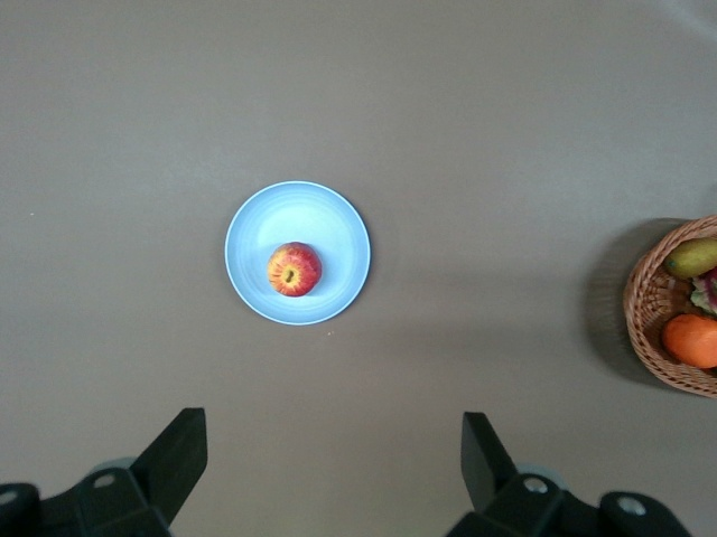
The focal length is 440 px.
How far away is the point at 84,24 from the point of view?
0.586 m

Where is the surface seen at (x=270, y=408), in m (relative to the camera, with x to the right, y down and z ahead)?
(-0.138, 0.204, 0.653)

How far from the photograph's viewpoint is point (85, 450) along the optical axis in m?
0.659

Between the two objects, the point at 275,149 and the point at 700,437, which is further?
the point at 700,437

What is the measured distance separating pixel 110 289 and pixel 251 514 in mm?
406

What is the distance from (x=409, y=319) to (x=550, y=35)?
0.441 m

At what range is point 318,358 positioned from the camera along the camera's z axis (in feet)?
2.110

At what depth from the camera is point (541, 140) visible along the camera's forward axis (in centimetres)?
60.8

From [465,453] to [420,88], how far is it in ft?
1.819

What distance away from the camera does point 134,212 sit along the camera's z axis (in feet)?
2.019

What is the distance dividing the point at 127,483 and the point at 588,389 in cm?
69.1

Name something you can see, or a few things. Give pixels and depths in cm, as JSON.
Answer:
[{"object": "apple", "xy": [294, 270], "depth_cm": 56.4}]

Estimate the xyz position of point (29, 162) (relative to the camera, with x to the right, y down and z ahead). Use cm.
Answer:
(-46.8, -15.6, 60.6)

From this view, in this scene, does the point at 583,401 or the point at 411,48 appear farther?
the point at 583,401

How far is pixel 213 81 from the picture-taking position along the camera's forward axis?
595 millimetres

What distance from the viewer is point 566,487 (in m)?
0.670

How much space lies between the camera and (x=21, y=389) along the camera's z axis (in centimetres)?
64.6

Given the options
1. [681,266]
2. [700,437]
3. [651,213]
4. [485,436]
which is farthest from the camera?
[700,437]
